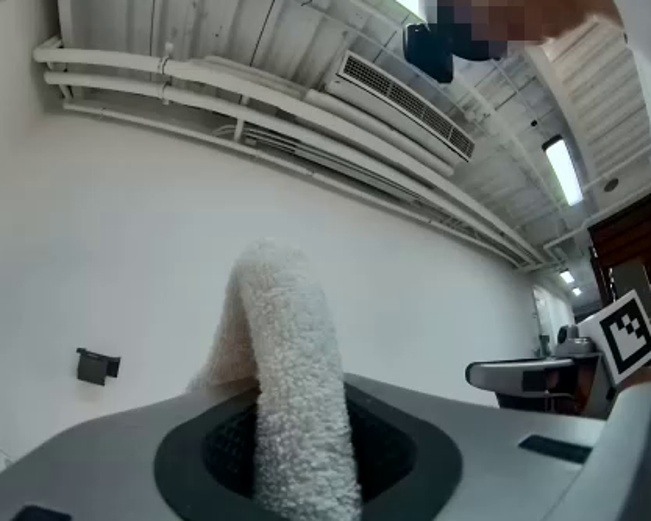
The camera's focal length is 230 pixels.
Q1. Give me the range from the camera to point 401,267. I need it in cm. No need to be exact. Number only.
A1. 206

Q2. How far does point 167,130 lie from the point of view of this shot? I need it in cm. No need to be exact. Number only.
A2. 132

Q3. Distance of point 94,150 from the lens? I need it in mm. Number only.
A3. 1053

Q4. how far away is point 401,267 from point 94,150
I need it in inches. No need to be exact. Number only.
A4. 100

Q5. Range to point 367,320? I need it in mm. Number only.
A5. 1651

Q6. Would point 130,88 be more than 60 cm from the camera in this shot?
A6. Yes.

